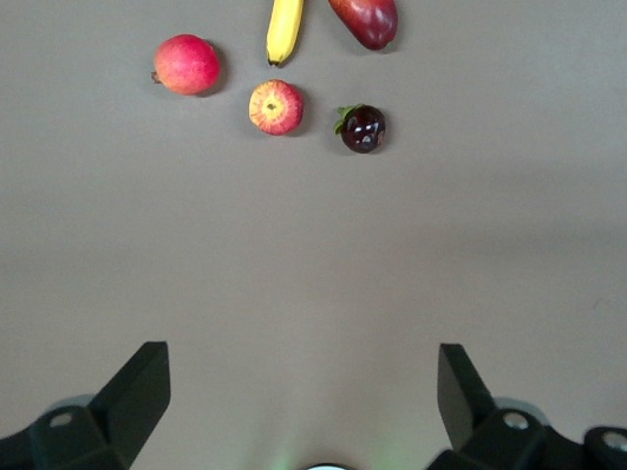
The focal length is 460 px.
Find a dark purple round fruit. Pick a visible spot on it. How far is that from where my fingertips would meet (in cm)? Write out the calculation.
Where the fingertips would meet: pixel (303, 367), depth ≈ 16.4 cm
Dark purple round fruit: pixel (360, 126), depth ≈ 56.9 cm
Forward = object depth − fingertip depth = 56.9 − 16.4 = 40.5 cm
Right of the fingertips ≈ 4.6 cm
Down from the fingertips ≈ -14.6 cm
Straight-line distance = √(forward² + right² + down²) = √(40.5² + 4.6² + (-14.6)²) = 43.3 cm
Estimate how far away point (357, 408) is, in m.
0.693
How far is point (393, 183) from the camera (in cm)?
63.1
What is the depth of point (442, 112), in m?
0.609
